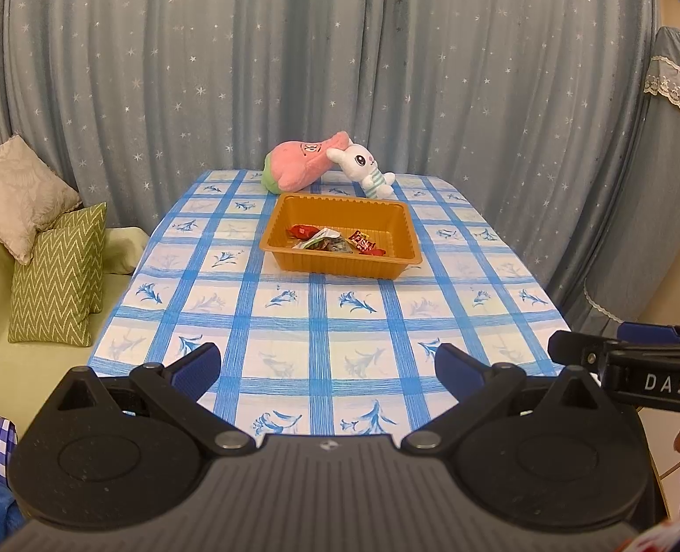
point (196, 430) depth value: 6.1 centimeters
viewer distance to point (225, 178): 90.2 centimeters
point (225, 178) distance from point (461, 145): 79.9 centimeters
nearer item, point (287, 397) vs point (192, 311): point (287, 397)
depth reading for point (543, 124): 99.3 centimeters
